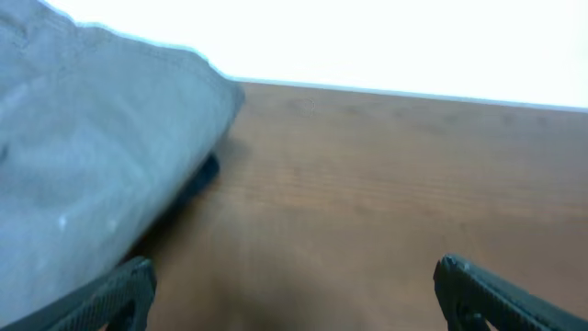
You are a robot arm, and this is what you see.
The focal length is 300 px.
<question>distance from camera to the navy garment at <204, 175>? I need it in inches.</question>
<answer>13.9 in.</answer>
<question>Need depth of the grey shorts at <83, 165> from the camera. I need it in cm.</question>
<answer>18.2 cm.</answer>
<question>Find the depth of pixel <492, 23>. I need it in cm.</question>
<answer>55.2 cm.</answer>
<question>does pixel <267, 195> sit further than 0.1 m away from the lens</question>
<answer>Yes.</answer>
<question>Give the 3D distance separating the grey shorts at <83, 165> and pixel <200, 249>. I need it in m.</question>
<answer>0.134 m.</answer>
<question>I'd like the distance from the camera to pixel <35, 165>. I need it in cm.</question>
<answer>17.3 cm.</answer>
